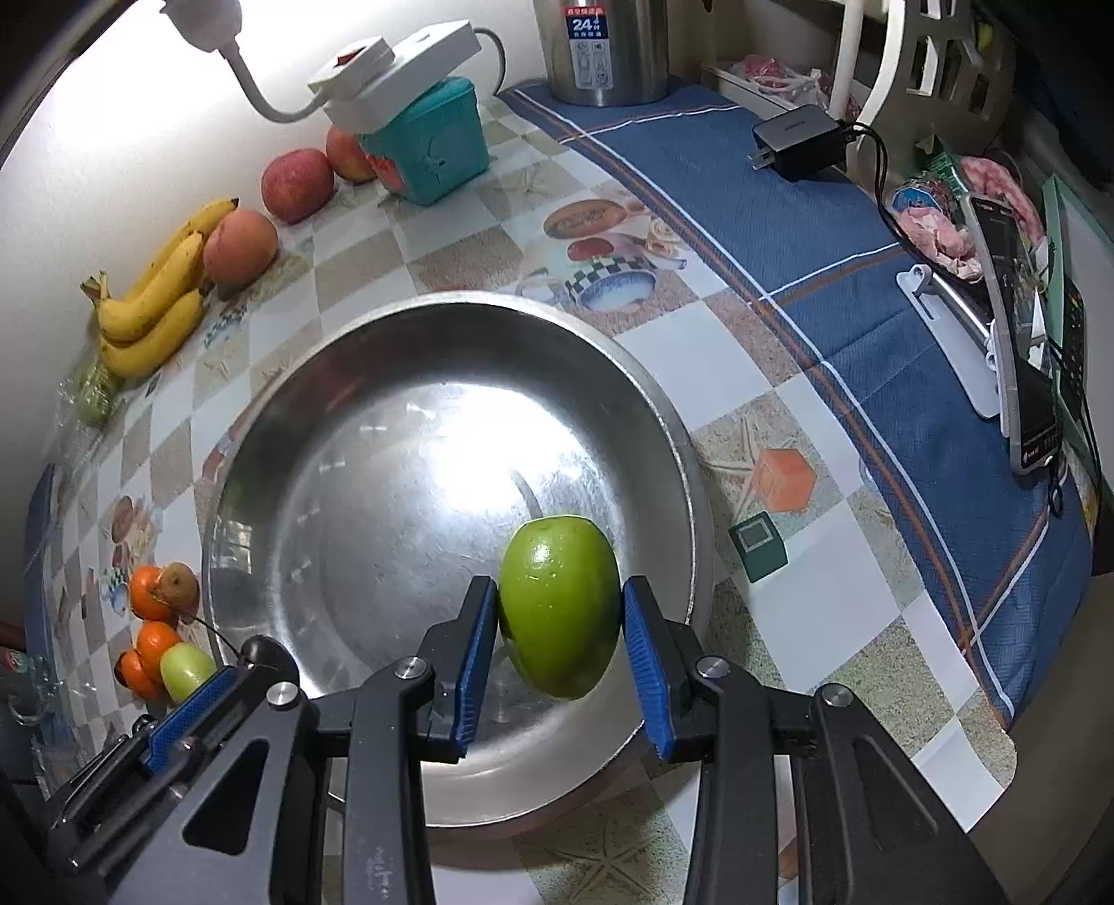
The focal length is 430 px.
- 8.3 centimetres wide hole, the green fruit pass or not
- yes
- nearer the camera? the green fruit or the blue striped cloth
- the green fruit
